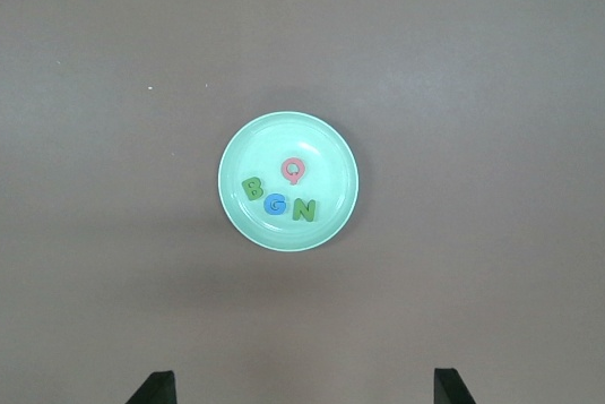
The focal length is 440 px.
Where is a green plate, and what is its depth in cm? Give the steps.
Pixel: (287, 171)
Edge pixels: (218, 181), (357, 181)
Apparent size = 357 − 218 = 139 px
Physical size ≈ 19.7 cm
Depth = focal length × physical size / apparent size = 440 × 19.7 / 139 = 62.4 cm
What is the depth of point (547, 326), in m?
0.67
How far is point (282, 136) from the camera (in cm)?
62.6
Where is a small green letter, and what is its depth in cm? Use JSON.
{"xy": [302, 209], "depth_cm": 64.4}
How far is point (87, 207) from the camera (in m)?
0.65
